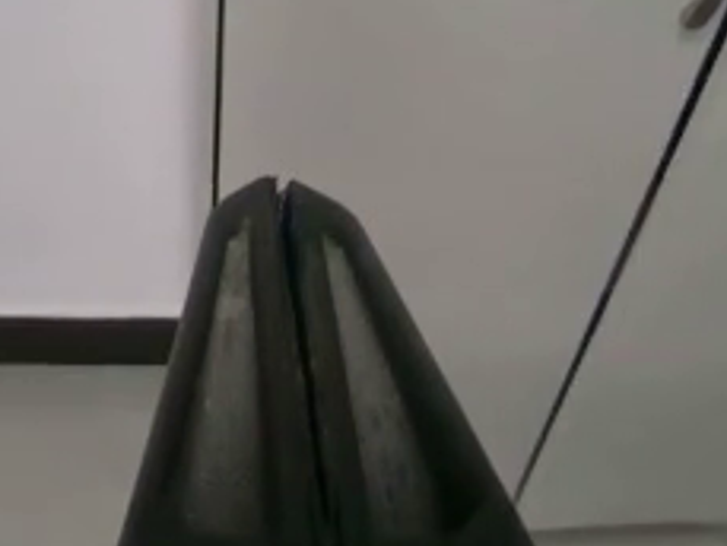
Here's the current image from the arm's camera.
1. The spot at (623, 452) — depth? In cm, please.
About 81.1 centimetres.
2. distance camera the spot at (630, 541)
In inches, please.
About 38.8 inches.
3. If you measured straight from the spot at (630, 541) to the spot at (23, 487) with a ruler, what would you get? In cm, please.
About 55.9 centimetres.
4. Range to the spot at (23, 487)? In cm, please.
About 96.5 centimetres.
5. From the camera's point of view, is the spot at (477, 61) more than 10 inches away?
Yes.
